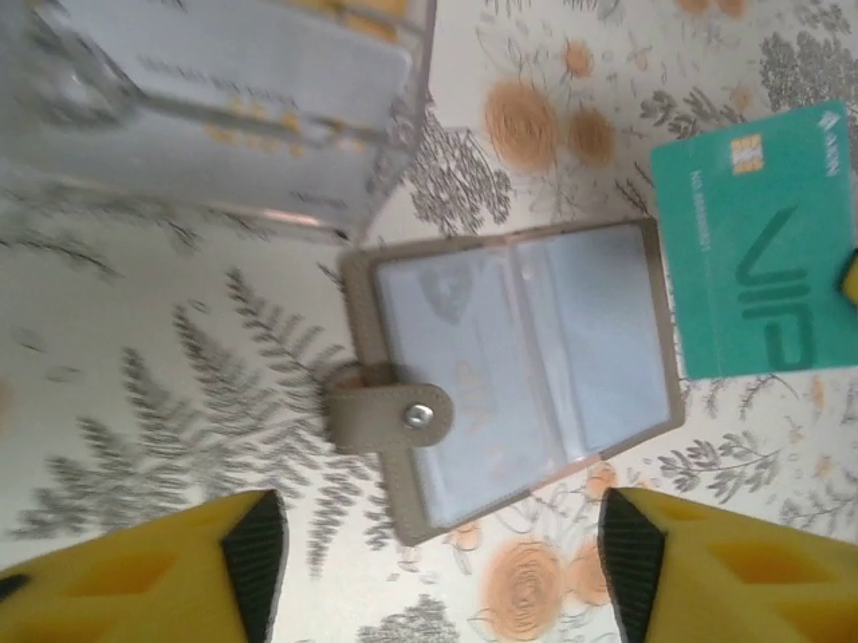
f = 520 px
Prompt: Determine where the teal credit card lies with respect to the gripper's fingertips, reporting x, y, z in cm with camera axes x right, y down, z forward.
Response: 10.3, -7.6, 7.5

